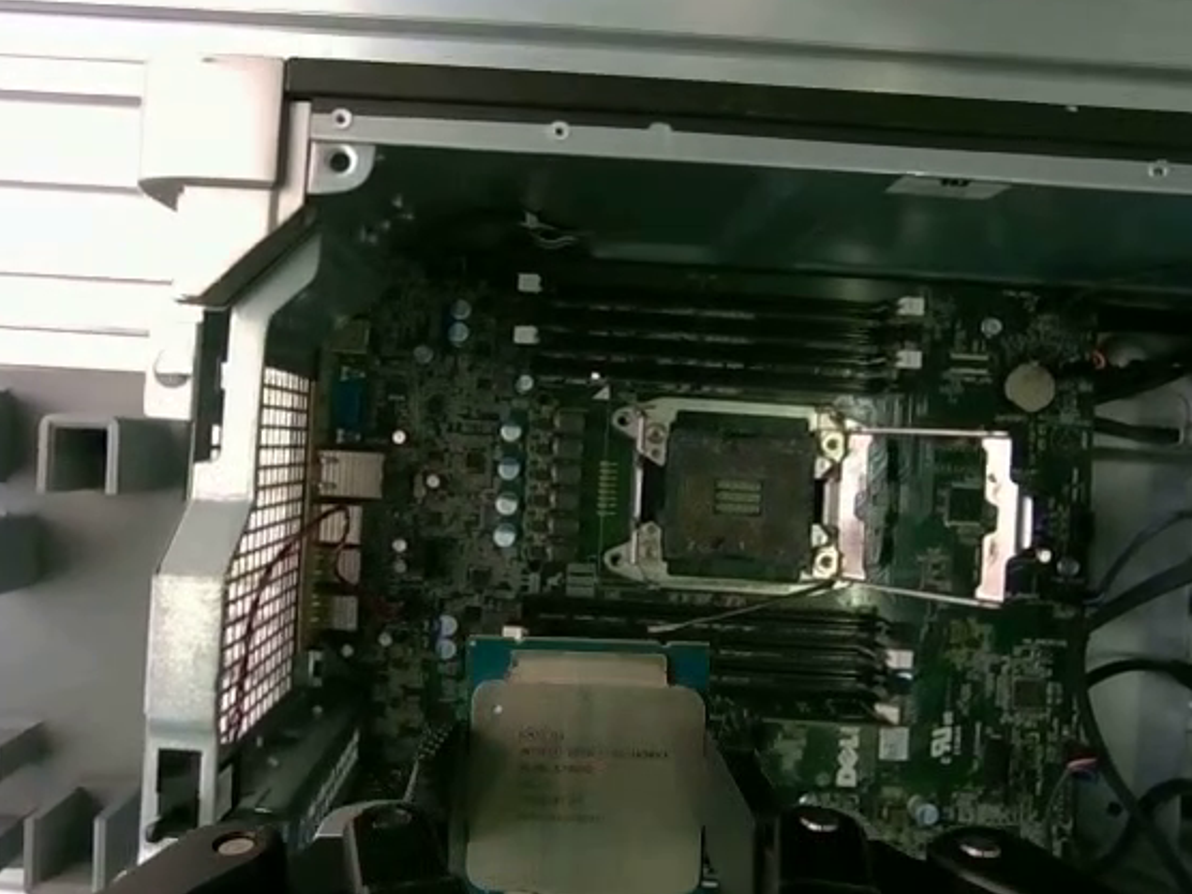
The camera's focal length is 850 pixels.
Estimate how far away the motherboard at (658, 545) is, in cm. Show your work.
Real size ≈ 30.2 cm
Edges: (320, 519), (1085, 579)
Apparent size = √((1085 − 320)² + (579 − 519)²) = 767 px
Depth = focal length × real size / apparent size = 850 × 30.2 / 767 = 33.5 cm
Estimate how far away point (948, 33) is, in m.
0.366
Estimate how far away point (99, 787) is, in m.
0.350
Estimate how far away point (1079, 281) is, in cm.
32.6
